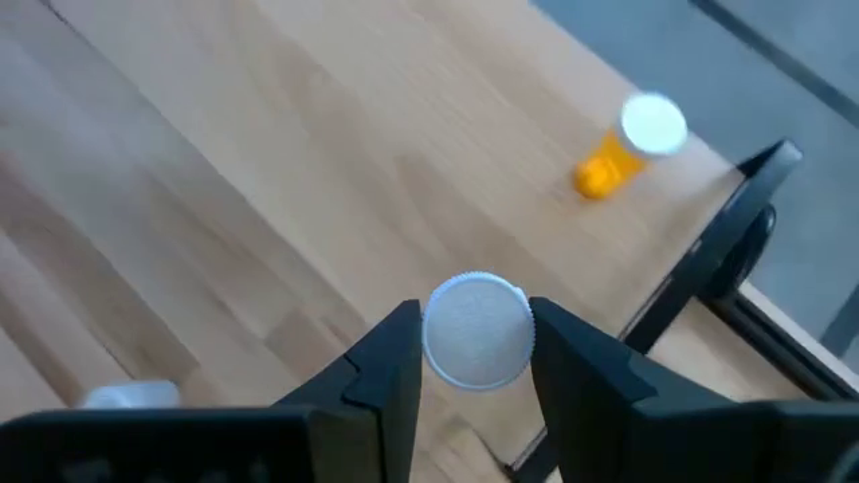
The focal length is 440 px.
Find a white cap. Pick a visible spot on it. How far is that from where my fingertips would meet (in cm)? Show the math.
Where the fingertips would meet: pixel (480, 317), depth ≈ 10.9 cm
White cap: pixel (478, 317), depth ≈ 9.9 cm
Ahead = object depth - fingertip depth = 9.9 - 10.9 = -1.0 cm
Right of the fingertips ≈ -0.1 cm
Down from the fingertips ≈ -0.2 cm
Straight-line distance = √(ahead² + right² + down²) = √((-1.0)² + (-0.1)² + (-0.2)²) = 1.0 cm
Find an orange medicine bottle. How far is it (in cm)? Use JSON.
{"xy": [646, 138], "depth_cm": 16.8}
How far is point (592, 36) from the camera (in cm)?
145.2
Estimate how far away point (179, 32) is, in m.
0.242
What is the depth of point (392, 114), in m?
0.235
